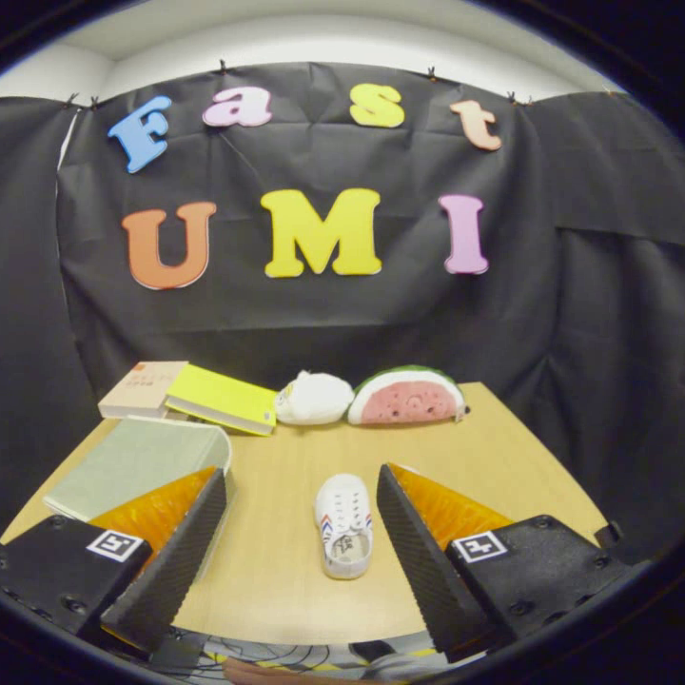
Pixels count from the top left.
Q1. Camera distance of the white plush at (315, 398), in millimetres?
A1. 686

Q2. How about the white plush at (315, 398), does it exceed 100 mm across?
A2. yes

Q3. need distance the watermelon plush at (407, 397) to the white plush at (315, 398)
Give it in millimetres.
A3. 212

